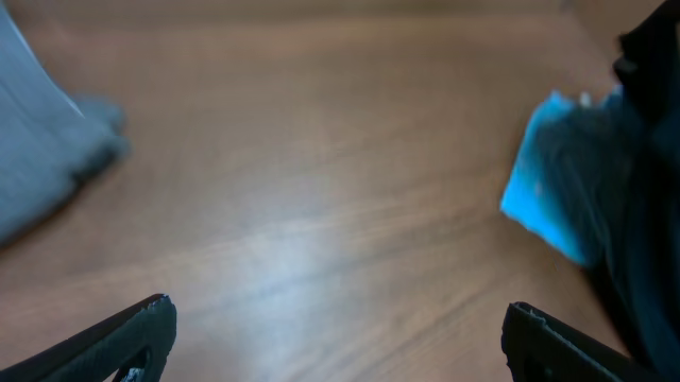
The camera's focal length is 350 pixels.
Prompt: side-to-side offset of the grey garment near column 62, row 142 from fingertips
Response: left by 0.29m

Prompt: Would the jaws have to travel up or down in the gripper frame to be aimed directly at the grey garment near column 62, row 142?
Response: down

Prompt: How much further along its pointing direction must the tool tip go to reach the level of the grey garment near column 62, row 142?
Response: 0.27m

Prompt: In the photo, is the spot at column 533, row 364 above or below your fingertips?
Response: below

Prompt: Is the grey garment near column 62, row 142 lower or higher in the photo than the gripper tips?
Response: higher

